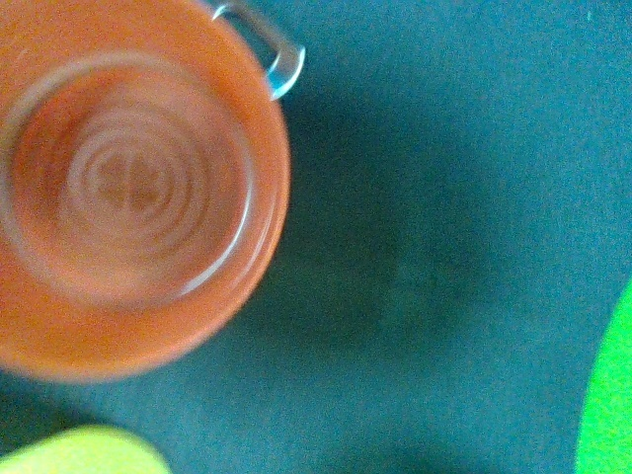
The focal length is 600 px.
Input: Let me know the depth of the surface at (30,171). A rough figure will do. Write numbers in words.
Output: twenty-one centimetres
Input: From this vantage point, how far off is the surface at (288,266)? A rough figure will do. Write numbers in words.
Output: twenty-two centimetres
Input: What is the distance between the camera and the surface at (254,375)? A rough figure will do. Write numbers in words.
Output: twenty-two centimetres
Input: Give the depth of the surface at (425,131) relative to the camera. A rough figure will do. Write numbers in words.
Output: twenty-two centimetres
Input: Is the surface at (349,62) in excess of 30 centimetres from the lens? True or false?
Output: false
